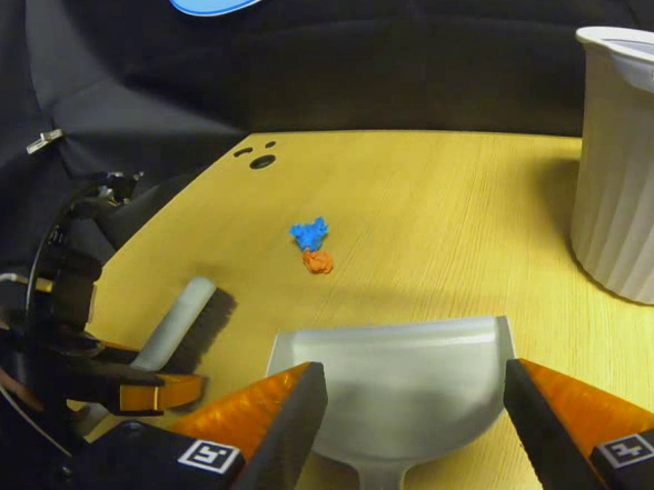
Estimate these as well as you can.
**Question:** Please verify whether the lens is less than 900 mm from pixel (458, 59).
[A] No
[B] Yes
**Answer:** [B] Yes

**Question:** What's the distance to pixel (628, 0) from the camera position?
[A] 227 mm
[B] 728 mm
[C] 127 mm
[D] 407 mm
**Answer:** [A] 227 mm

**Question:** Which has the larger distance to the camera, pixel (462, 20) or pixel (596, 213)?
[A] pixel (462, 20)
[B] pixel (596, 213)
**Answer:** [A] pixel (462, 20)

**Question:** Can you measure pixel (437, 471) to pixel (458, 59)?
[A] 590 mm
[B] 1284 mm
[C] 271 mm
**Answer:** [A] 590 mm

